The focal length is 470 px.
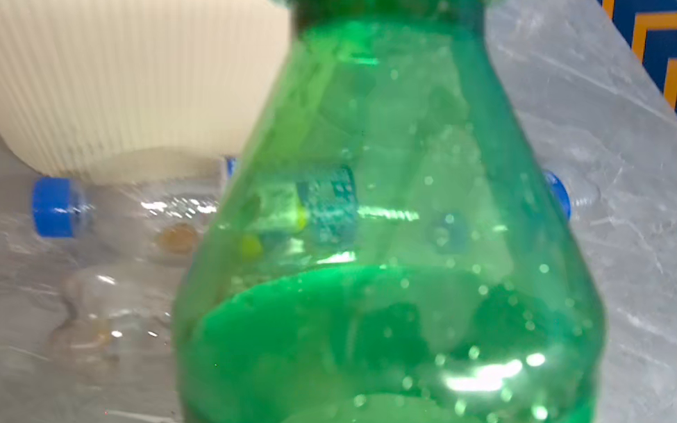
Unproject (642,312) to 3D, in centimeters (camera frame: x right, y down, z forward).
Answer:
(27.7, 8.5, 39.0)

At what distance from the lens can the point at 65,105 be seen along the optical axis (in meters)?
0.25

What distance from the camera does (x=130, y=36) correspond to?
22.1 centimetres

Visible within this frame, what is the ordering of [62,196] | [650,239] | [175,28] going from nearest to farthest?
[175,28], [62,196], [650,239]

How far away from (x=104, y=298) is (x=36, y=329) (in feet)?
0.11

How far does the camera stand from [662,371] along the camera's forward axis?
1.193 ft

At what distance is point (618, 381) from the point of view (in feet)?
1.14

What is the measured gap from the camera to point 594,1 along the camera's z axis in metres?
0.64

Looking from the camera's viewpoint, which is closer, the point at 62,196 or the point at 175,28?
the point at 175,28

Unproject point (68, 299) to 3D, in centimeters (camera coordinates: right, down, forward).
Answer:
(-15.0, 4.8, 28.1)

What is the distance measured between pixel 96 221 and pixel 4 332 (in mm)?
74

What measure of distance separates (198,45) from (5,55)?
0.271 feet

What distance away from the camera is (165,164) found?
0.32 m

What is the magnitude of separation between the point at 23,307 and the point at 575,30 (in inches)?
24.81

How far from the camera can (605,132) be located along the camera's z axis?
19.85 inches

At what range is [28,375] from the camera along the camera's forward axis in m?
0.26

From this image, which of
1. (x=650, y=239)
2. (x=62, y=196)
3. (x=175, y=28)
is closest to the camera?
(x=175, y=28)

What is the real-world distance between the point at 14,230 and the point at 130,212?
0.06 metres

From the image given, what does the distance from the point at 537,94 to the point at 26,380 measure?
492 millimetres

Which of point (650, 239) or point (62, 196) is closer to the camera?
point (62, 196)

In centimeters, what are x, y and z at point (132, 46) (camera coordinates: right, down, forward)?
(-9.0, -6.8, 22.7)

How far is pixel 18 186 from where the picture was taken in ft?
1.01
